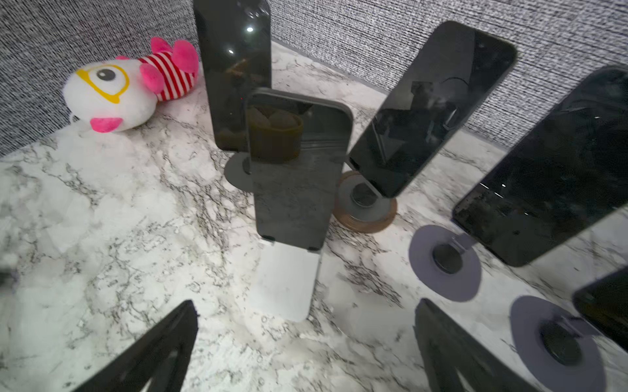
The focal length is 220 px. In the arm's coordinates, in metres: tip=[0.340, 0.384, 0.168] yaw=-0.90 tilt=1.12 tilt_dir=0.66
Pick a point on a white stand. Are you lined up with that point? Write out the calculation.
White stand: pixel (282, 289)
Where the gripper would land if lowered straight down: (298, 342)
Gap right in the picture ~ -0.019 m
Gap up in the picture ~ 0.044 m
Picture right, in the arm's axes = (cos(yaw), sin(yaw)) = (cos(-0.90), sin(-0.90)) = (0.622, -0.783)
Picture up, in the arm's axes = (-sin(yaw), cos(yaw)) = (0.783, 0.622)
Move = gap right * picture right + gap up * picture up = -0.019 * (0.622, -0.783) + 0.044 * (0.783, 0.622) = (0.023, 0.042) m
New position = tip + move = (0.340, 0.384) + (0.023, 0.042) = (0.363, 0.426) m
Distance to move = sqrt(0.023**2 + 0.042**2) = 0.048 m
Lined up (within 0.02 m)? 0.048 >= 0.02, so no
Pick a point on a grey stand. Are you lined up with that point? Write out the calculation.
Grey stand: pixel (445, 264)
Where the gripper would land if lowered straight down: (298, 342)
Gap right in the picture ~ 0.171 m
Gap up in the picture ~ 0.070 m
Picture right, in the arm's axes = (cos(yaw), sin(yaw)) = (cos(-0.90), sin(-0.90)) = (0.622, -0.783)
Picture up, in the arm's axes = (-sin(yaw), cos(yaw)) = (0.783, 0.622)
Move = gap right * picture right + gap up * picture up = 0.171 * (0.622, -0.783) + 0.070 * (0.783, 0.622) = (0.161, -0.090) m
New position = tip + move = (0.340, 0.384) + (0.161, -0.090) = (0.501, 0.294) m
Distance to move = sqrt(0.161**2 + (-0.090)**2) = 0.184 m
Lined up (within 0.02 m)? 0.184 >= 0.02, so no
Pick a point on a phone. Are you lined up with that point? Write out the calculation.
Phone: pixel (463, 61)
Where the gripper would land if lowered straight down: (298, 342)
Gap right in the picture ~ 0.132 m
Gap up in the picture ~ 0.170 m
Picture right, in the arm's axes = (cos(yaw), sin(yaw)) = (cos(-0.90), sin(-0.90)) = (0.622, -0.783)
Picture up, in the arm's axes = (-sin(yaw), cos(yaw)) = (0.783, 0.622)
Move = gap right * picture right + gap up * picture up = 0.132 * (0.622, -0.783) + 0.170 * (0.783, 0.622) = (0.215, 0.002) m
New position = tip + move = (0.340, 0.384) + (0.215, 0.002) = (0.555, 0.386) m
Distance to move = sqrt(0.215**2 + 0.002**2) = 0.215 m
Lined up (within 0.02 m)? 0.215 >= 0.02, so no
